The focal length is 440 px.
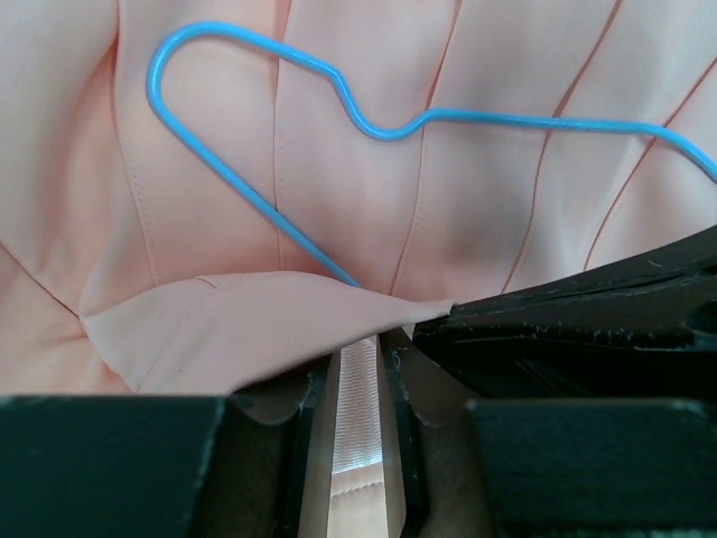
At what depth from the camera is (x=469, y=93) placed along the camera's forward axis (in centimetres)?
14.9

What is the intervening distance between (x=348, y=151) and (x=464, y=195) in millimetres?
45

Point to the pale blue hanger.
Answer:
(504, 113)

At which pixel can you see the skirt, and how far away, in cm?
(224, 325), 12.1 cm

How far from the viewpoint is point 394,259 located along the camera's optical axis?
0.163m

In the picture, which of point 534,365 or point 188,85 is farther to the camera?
point 188,85

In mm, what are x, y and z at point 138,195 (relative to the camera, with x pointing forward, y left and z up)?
(140, 72, 25)

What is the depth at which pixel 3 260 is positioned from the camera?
13.4 centimetres

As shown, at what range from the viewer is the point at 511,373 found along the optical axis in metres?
0.101

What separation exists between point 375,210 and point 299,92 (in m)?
0.046

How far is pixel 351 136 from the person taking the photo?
0.481 ft

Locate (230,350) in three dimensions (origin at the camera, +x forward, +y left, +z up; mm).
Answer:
(111, 34, -20)

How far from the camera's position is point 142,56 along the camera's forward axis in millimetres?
129

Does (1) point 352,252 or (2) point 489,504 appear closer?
(2) point 489,504

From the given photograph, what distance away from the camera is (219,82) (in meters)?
0.137

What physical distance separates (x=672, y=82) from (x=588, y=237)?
62 mm

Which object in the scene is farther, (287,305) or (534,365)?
(287,305)

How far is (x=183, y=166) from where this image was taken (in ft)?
0.461

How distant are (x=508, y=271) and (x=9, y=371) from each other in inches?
6.91
